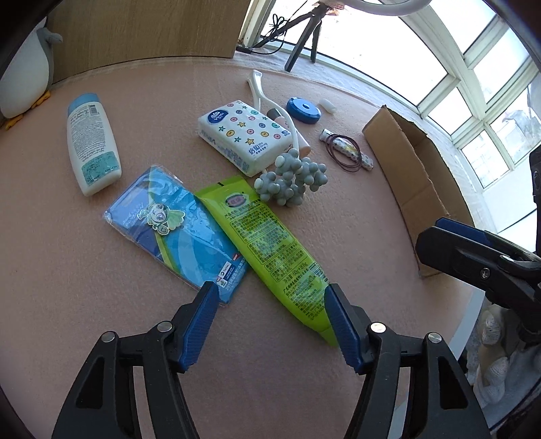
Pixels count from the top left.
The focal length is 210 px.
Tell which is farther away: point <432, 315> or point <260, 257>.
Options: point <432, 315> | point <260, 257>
point <432, 315>
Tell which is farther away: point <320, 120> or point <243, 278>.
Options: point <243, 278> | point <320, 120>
point <320, 120>
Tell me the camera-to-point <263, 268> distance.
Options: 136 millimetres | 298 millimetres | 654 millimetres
136 millimetres
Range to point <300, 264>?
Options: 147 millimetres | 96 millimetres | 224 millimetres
147 millimetres
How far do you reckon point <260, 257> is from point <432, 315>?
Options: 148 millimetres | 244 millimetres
244 millimetres
